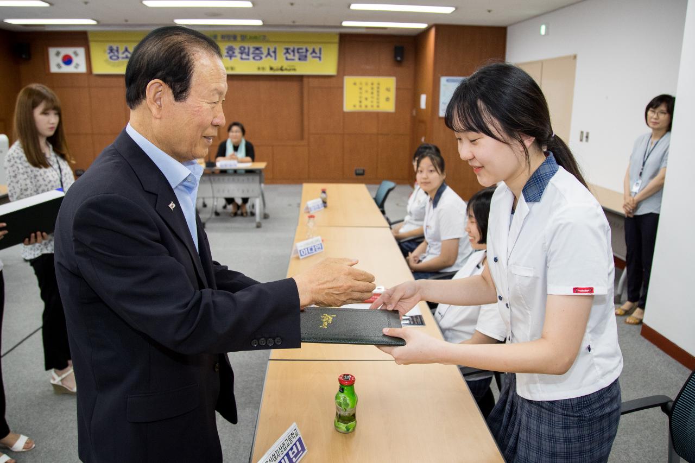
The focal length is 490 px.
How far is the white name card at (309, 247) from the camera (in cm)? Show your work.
Opposite edges: (296, 251), (322, 242)
Physical size ≈ 17.4 cm
Apparent size = √((322 − 296)² + (251 − 242)²) = 28 px
Distance from the camera = focal length × physical size / apparent size = 490 × 17.4 / 28 = 304.5 cm
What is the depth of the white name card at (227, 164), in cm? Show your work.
Opposite edges: (215, 164), (238, 165)
Physical size ≈ 30.0 cm
Apparent size = √((238 − 215)² + (165 − 164)²) = 23 px
Distance from the camera = focal length × physical size / apparent size = 490 × 30.0 / 23 = 639.1 cm
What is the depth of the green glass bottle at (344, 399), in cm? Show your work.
Opposite edges: (347, 373), (345, 433)
Physical size ≈ 16.9 cm
Apparent size = √((347 − 345)² + (433 − 373)²) = 60 px
Distance from the camera = focal length × physical size / apparent size = 490 × 16.9 / 60 = 138.0 cm
